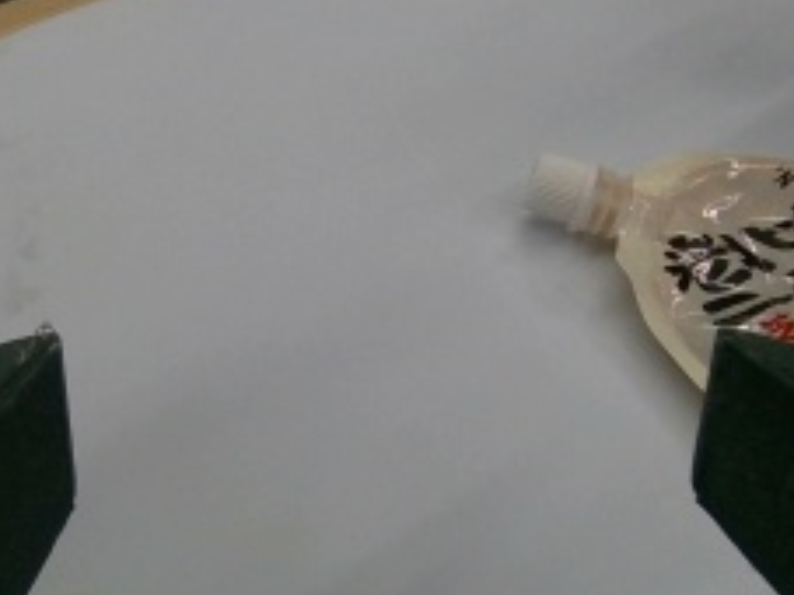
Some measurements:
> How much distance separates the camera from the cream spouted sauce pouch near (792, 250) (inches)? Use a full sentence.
The estimated depth of the cream spouted sauce pouch near (792, 250) from the camera is 7.8 inches.
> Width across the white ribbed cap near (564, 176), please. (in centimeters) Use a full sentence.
The true width of the white ribbed cap near (564, 176) is 1.9 centimeters.
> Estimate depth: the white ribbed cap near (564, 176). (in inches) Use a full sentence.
Along the camera's viewing axis, the white ribbed cap near (564, 176) is 8.3 inches out.
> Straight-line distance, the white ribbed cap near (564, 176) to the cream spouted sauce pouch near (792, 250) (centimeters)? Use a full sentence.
Measured point to point, the white ribbed cap near (564, 176) and the cream spouted sauce pouch near (792, 250) are 6.1 centimeters apart.
